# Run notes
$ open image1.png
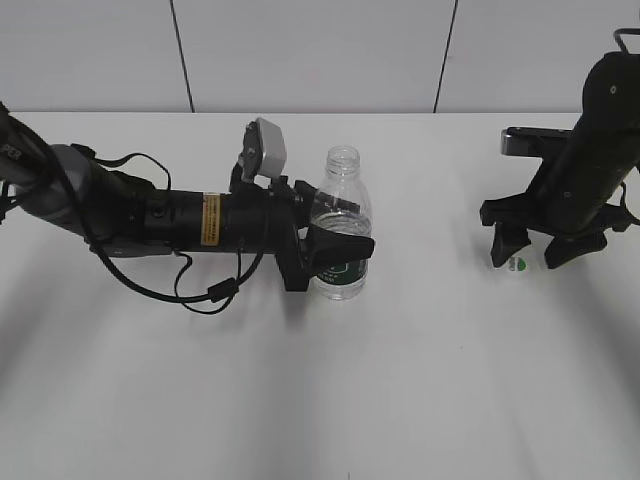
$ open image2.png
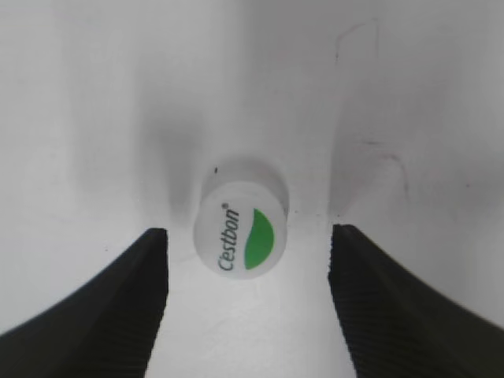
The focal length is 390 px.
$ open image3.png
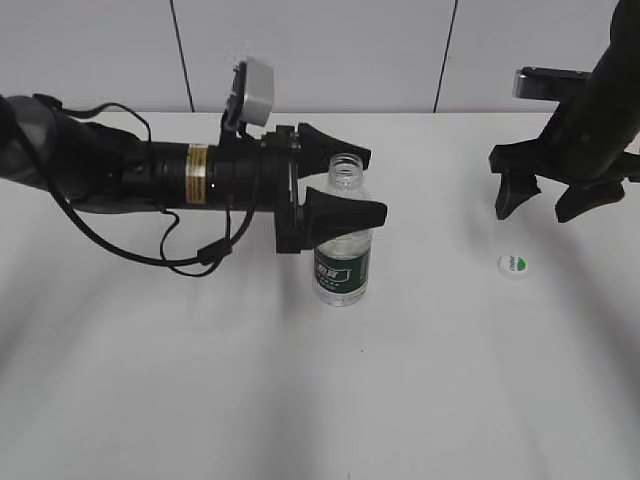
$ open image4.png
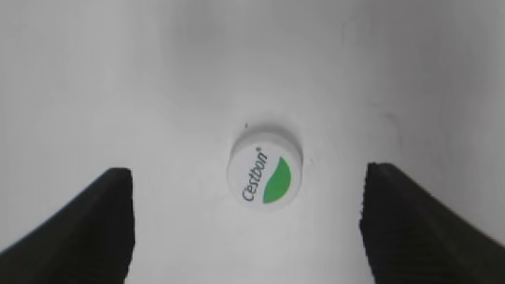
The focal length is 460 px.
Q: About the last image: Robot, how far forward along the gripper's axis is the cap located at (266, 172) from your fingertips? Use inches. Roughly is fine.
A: Around 2 inches to go.
